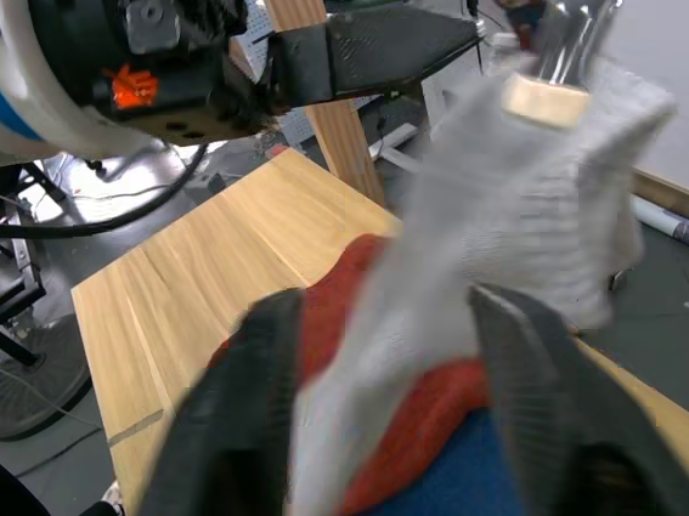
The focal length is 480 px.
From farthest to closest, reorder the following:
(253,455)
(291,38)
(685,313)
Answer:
(685,313), (291,38), (253,455)

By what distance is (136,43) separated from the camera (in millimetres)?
115

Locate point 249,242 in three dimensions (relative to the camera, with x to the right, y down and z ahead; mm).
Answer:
(-95, -16, 477)

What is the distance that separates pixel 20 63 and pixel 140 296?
0.37 m

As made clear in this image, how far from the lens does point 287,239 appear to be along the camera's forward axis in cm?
46.4

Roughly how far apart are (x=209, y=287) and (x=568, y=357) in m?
0.40

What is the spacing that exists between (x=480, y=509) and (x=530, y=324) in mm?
214

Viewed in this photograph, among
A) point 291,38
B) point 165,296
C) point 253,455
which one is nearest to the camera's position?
point 253,455

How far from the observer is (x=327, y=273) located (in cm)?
41.5

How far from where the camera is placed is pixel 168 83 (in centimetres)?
12.5

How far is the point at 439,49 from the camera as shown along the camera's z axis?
141mm

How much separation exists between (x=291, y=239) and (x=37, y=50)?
34.3 cm

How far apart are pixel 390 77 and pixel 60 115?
0.10m

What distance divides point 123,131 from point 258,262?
30.2 centimetres

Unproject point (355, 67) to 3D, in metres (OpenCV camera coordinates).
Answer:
(0.004, -0.061, 0.151)

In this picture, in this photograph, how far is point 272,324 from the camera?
8.6 cm

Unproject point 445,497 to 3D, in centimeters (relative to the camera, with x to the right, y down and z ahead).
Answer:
(5.5, 13.0, 25.9)

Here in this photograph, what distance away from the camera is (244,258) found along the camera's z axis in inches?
18.15

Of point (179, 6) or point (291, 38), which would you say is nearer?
point (179, 6)

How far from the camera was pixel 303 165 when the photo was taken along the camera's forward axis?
0.56 m

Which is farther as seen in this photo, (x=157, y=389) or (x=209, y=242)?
(x=209, y=242)

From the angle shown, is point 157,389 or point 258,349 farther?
point 157,389

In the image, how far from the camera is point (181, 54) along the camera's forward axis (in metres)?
0.12
